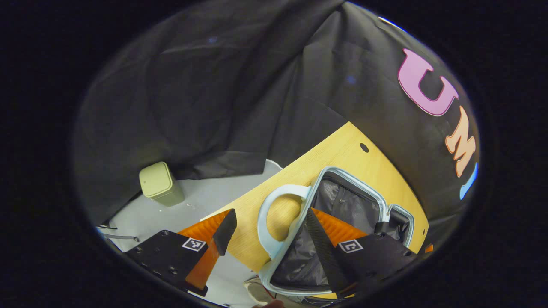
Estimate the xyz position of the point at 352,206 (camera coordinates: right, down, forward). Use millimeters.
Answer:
(171, 126, 248)

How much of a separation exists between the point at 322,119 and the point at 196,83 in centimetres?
66.7

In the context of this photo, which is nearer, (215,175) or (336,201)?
(336,201)

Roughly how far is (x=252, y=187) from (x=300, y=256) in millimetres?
908

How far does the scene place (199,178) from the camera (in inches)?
36.12

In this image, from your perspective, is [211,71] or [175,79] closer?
[175,79]

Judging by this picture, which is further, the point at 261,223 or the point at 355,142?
the point at 355,142

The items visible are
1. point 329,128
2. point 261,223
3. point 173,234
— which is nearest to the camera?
point 173,234

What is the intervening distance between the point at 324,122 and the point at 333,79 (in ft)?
0.94

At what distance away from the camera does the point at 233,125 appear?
0.71 m

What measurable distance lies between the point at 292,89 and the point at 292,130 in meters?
0.33

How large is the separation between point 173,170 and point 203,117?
555mm

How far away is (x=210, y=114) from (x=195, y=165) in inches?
18.37

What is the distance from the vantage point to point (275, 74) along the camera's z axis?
555 millimetres

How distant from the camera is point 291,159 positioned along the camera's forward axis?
109.2 centimetres

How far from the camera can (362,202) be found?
0.852ft

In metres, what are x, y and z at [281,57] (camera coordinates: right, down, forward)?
(0.030, -0.510, 0.474)

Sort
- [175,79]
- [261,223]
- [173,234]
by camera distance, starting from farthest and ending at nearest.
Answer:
1. [175,79]
2. [261,223]
3. [173,234]

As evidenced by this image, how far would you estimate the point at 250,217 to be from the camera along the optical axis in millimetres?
213

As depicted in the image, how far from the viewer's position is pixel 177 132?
508mm

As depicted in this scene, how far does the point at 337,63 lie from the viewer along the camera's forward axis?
47.1 cm

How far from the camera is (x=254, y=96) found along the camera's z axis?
0.61m

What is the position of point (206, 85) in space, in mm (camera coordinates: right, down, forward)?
(-257, -305, 412)
